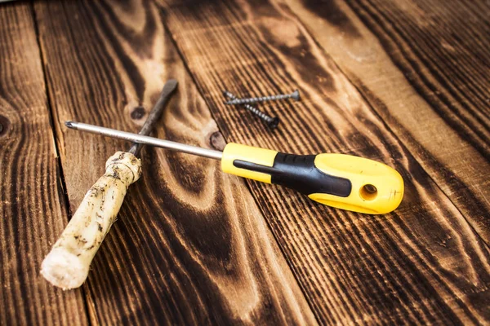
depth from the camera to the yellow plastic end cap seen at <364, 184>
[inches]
15.4 in.
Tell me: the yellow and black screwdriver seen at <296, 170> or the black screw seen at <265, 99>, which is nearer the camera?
The yellow and black screwdriver.
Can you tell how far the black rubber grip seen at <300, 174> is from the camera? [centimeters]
40.4 cm.
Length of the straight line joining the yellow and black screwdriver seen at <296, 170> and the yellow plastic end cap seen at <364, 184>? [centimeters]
4.0 cm.
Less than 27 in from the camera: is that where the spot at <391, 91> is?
Yes.
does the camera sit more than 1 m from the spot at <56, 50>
No.
